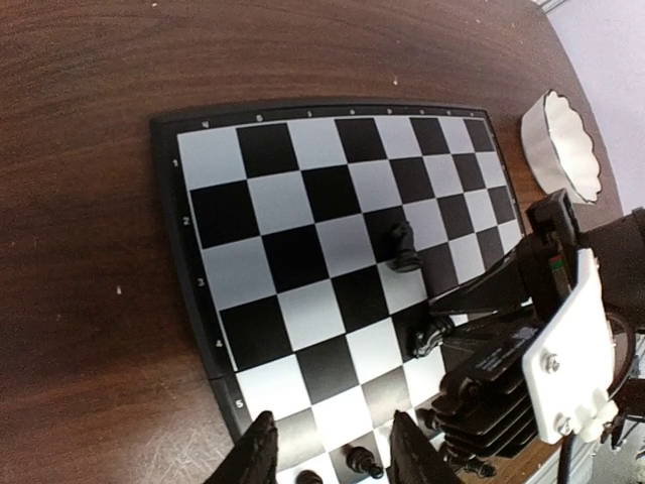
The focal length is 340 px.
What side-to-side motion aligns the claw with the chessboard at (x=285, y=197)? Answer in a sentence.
I need to move sideways to line up with the chessboard, and the move is 28 millimeters left.
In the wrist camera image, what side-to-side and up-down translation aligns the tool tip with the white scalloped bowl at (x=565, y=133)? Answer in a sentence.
Aligning the claw with the white scalloped bowl in the tool frame takes 296 millimeters right and 82 millimeters up.
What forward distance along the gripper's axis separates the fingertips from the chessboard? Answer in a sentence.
The along-axis distance from the fingertips to the chessboard works out to 116 millimeters.
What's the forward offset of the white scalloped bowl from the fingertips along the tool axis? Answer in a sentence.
The approach depth from the fingertips to the white scalloped bowl is about 320 millimeters.
